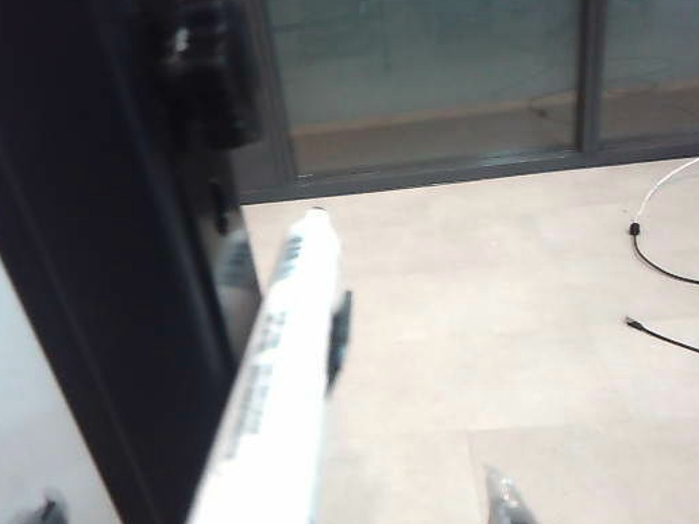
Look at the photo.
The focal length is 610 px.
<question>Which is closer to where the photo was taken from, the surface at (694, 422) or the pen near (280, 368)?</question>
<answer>The pen near (280, 368).</answer>
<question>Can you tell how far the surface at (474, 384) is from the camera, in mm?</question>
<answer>Approximately 1302 mm.</answer>
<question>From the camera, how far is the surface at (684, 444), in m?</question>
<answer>Approximately 1.099 m.</answer>
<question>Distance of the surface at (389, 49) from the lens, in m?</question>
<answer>Approximately 1.955 m.</answer>
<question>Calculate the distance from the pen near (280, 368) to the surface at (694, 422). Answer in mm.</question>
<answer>Approximately 1260 mm.</answer>
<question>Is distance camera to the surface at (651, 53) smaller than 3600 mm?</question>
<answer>Yes.</answer>
